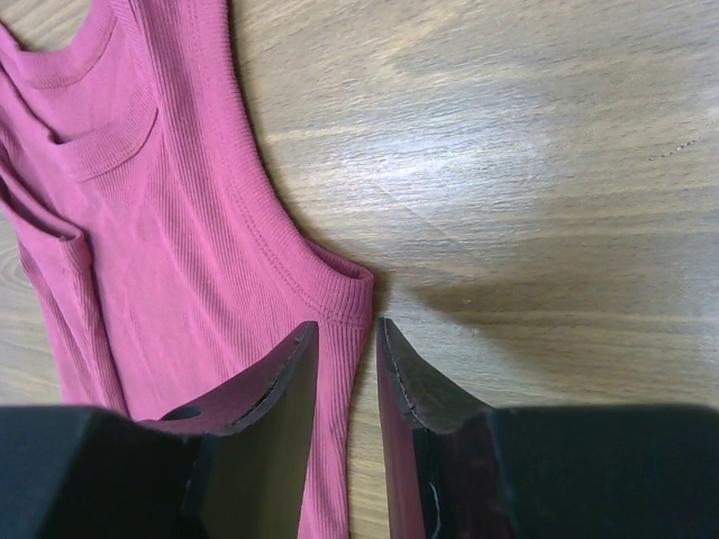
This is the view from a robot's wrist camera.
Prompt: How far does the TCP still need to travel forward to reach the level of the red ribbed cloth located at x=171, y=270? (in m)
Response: 0.073 m.

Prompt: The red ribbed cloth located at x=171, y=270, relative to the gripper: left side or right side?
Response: Left.

